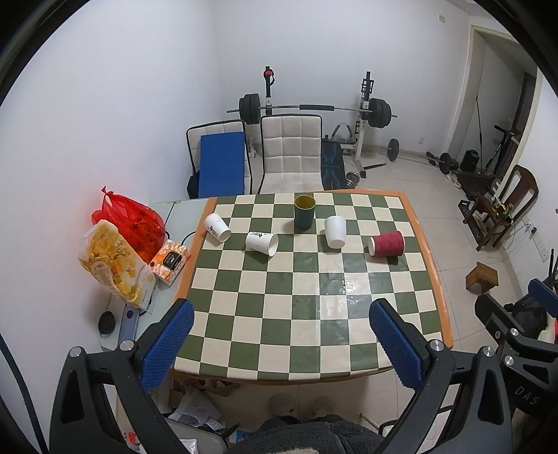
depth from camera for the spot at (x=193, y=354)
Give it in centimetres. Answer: About 48.6 cm.
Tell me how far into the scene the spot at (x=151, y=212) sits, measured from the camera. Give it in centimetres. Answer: That's 70.9 cm.
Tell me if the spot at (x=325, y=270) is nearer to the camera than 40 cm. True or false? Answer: False.
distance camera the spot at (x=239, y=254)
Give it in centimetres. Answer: I'd say 69.2 cm.
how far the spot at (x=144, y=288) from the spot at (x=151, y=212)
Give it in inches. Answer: Approximately 12.0 in.
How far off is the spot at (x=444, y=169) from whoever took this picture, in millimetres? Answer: I'd say 2177 mm.
